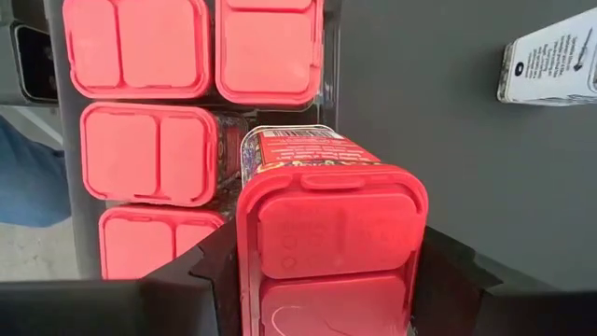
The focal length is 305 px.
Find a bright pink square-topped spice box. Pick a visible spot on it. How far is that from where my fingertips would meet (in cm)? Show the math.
Where the fingertips would meet: at (329, 221), depth ~ 10.9 cm
Bright pink square-topped spice box: at (328, 244), depth ~ 7.2 cm
Ahead = object depth - fingertip depth = 7.2 - 10.9 = -3.7 cm
Right of the fingertips ~ -0.4 cm
Down from the fingertips ~ -0.1 cm
Total distance = sqrt(ahead**2 + right**2 + down**2) = sqrt((-3.7)**2 + (-0.4)**2 + (-0.1)**2) = 3.7 cm
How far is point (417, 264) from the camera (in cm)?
8.0
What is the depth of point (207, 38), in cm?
13.9
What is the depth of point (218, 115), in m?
0.152
